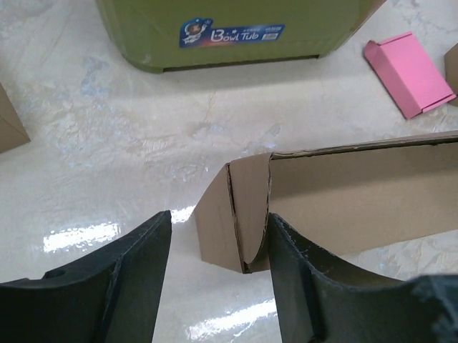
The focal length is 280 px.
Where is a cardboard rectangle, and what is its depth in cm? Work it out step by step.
Position in the image: (413, 82)
Opposite edges: (386, 40), (432, 108)
Apparent size = sqrt((432 - 386)**2 + (108 - 40)**2) = 82 px
Real size ~ 12.9 cm
Depth = focal length * real size / apparent size = 280 * 12.9 / 82 = 44.0 cm
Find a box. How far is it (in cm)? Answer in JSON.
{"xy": [369, 196], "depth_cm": 17.0}
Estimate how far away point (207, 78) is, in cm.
37.5
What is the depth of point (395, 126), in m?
0.426
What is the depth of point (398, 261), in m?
0.365
